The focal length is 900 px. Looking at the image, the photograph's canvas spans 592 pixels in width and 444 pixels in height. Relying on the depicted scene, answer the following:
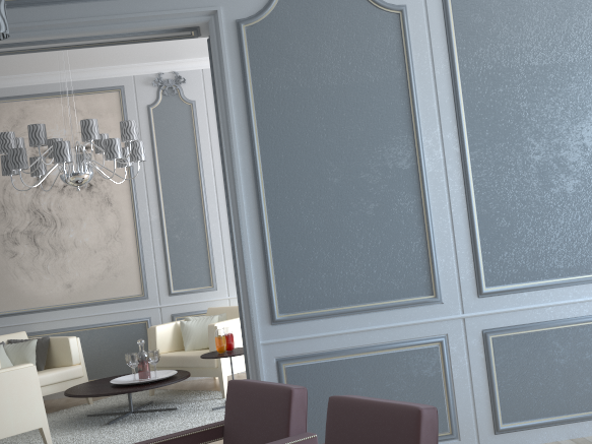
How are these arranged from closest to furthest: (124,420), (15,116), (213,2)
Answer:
(213,2)
(124,420)
(15,116)

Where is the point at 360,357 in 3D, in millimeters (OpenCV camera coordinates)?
(309, 639, 4261)

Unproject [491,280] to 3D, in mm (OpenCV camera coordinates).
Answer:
(948, 285, 4314)

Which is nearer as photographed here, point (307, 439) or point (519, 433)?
point (307, 439)

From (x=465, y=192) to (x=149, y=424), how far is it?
2.89 metres

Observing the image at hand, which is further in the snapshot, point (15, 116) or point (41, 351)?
point (15, 116)

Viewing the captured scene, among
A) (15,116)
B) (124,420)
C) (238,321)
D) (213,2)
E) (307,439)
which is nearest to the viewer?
(307,439)

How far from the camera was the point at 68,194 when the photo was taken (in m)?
7.78

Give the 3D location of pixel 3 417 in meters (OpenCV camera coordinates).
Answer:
(-1.71, 1.14, 5.39)

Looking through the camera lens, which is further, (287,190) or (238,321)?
(238,321)

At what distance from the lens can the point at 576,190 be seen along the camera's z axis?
4.35 metres

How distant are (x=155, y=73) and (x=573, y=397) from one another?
4.84 meters

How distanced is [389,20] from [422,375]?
67.2 inches

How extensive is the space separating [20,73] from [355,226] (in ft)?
14.6

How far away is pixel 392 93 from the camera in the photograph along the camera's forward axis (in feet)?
14.1

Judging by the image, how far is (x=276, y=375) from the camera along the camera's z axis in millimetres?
4240

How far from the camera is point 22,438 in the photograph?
20.0 ft

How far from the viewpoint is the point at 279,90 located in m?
4.26

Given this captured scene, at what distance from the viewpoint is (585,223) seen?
4.35 metres

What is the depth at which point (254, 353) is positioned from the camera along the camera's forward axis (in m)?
4.24

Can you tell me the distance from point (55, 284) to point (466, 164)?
455cm

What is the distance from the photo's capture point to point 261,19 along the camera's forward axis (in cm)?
425

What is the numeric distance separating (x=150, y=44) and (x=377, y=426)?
5034 mm
